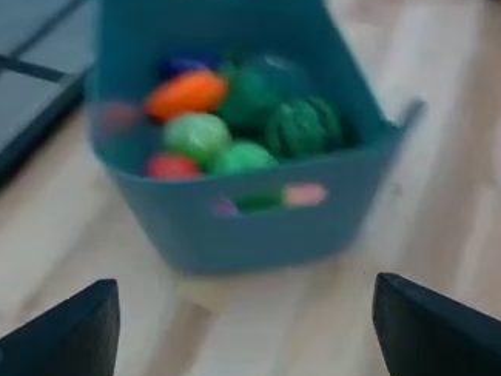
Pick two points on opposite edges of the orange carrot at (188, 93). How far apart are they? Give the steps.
Real size ≈ 7.6 cm
Edges: (144, 104), (226, 84)
Size in the image = √((226 - 144)² + (104 - 84)²) = 84 px
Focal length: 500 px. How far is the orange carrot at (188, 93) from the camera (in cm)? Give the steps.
Depth = focal length × real size / size in the image = 500 × 7.6 / 84 = 45.2 cm
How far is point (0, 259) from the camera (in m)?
0.384
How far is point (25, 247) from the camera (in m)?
0.390
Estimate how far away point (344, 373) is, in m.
0.298
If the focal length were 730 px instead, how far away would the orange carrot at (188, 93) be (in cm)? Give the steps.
Depth = focal length × real size / size in the image = 730 × 7.6 / 84 = 66.0 cm
